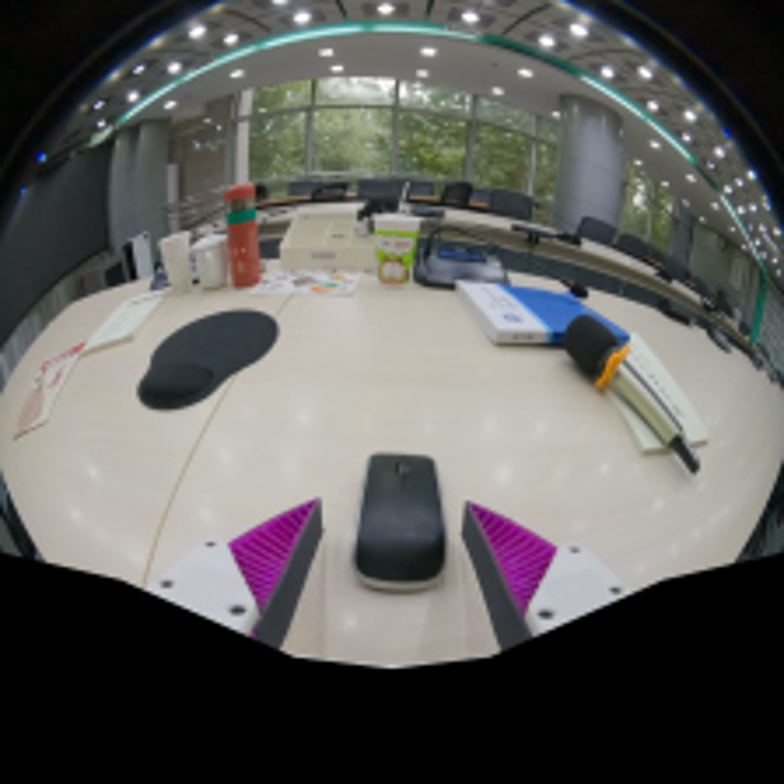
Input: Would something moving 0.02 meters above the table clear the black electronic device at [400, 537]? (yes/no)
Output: no
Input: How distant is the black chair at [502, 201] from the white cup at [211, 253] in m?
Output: 3.03 meters
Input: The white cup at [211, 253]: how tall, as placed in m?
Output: 0.11 meters
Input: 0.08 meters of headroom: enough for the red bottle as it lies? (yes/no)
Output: no
